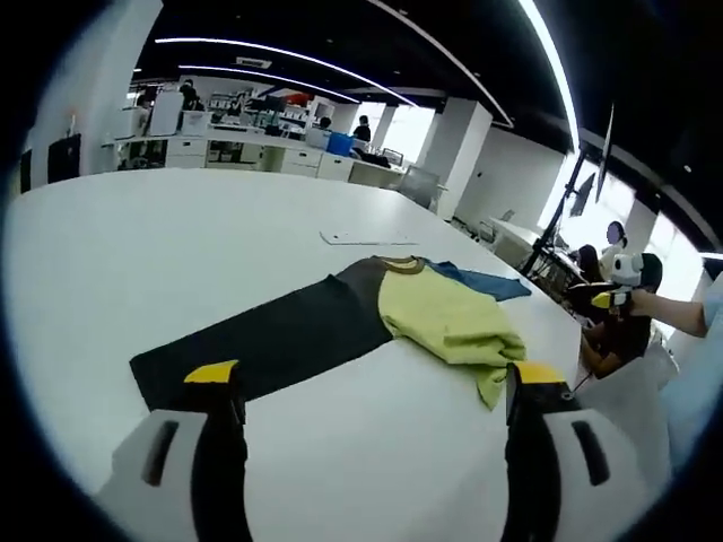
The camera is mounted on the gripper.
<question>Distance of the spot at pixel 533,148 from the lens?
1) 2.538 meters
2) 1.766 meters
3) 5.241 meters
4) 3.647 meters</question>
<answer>4</answer>
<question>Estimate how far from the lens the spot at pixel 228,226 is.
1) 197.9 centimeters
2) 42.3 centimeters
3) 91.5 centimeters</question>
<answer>2</answer>
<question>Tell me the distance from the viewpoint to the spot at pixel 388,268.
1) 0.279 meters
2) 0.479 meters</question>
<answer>2</answer>
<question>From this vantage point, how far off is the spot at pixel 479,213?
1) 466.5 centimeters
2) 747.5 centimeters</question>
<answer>1</answer>
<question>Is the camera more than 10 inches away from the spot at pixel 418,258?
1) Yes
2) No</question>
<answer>1</answer>
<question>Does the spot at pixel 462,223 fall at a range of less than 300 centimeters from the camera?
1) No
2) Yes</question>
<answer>1</answer>
